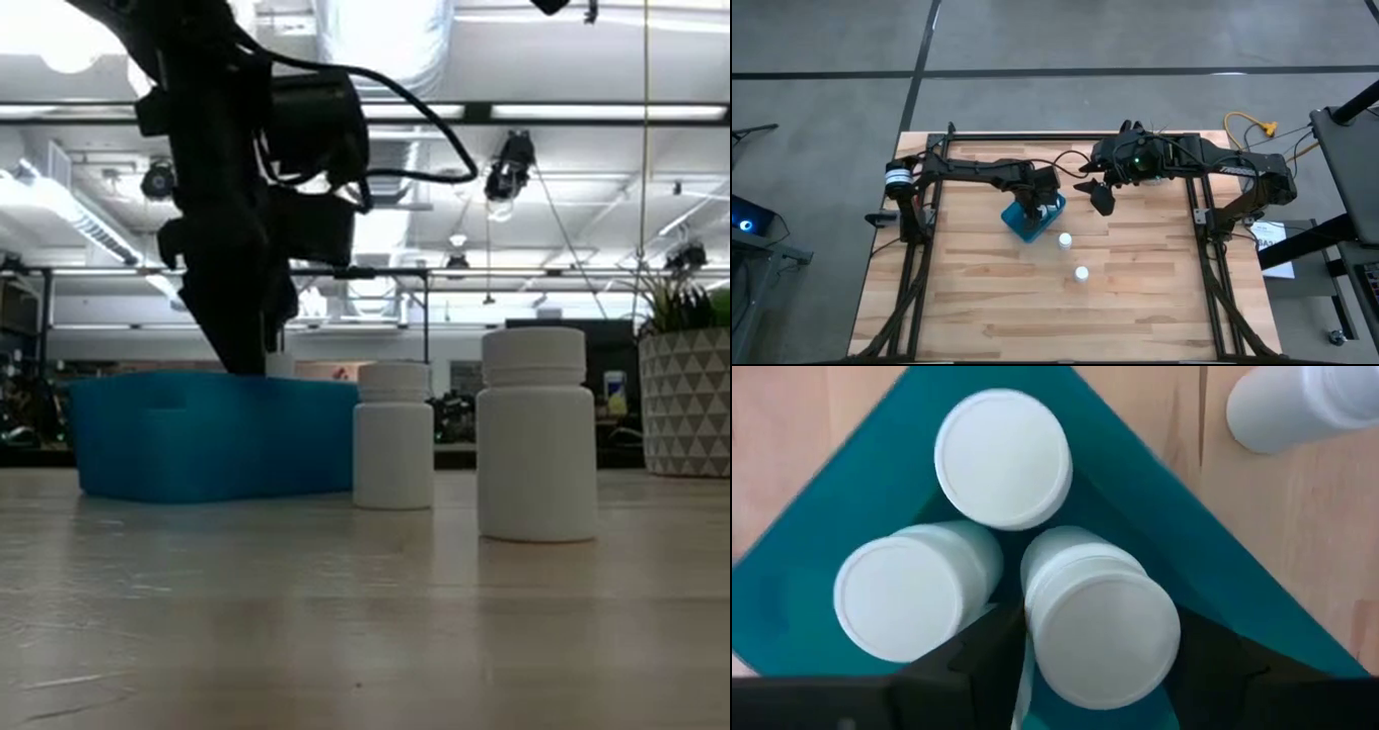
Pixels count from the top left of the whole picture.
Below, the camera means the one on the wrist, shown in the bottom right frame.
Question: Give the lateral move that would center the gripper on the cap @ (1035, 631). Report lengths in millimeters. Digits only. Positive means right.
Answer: -16

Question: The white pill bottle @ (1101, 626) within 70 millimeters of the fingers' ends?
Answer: Yes.

